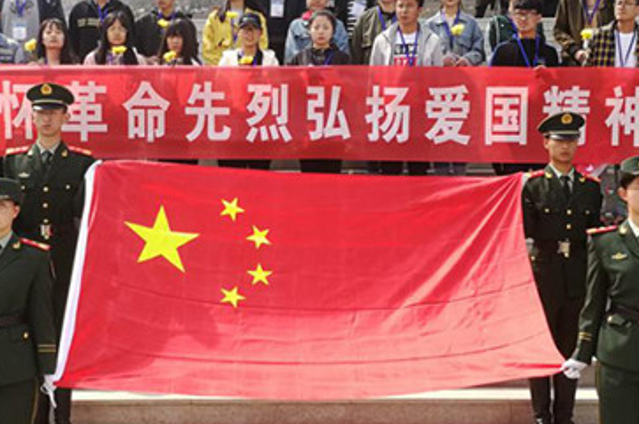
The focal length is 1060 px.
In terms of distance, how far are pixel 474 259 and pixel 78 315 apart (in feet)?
7.55

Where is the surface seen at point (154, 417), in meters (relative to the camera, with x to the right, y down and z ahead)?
(-1.04, 1.29, 6.64)

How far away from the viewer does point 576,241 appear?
632cm

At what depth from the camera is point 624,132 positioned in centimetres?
750

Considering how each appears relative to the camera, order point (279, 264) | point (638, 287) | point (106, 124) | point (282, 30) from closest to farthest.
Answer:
point (638, 287) < point (279, 264) < point (106, 124) < point (282, 30)

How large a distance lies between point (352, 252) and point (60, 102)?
195 cm

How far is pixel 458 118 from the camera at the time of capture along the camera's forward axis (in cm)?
753

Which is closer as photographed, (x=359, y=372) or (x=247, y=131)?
(x=359, y=372)

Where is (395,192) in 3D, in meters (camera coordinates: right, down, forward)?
(0.46, -0.12, 6.50)

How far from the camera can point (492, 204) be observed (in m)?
6.42

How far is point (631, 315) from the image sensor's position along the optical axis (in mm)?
5266

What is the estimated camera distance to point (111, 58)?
8.20 m

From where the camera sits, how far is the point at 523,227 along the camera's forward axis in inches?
251

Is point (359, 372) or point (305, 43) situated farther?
point (305, 43)

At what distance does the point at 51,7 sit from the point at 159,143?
6.12 ft

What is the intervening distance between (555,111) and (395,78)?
1146 mm

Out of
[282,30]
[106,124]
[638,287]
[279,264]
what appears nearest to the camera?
[638,287]

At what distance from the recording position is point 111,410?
6610mm

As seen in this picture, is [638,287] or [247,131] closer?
[638,287]

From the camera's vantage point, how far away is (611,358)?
526 cm

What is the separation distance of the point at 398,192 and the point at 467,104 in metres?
1.33

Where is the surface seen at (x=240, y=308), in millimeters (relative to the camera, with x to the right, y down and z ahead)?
(-453, 552, 6037)

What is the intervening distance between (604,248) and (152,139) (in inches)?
137
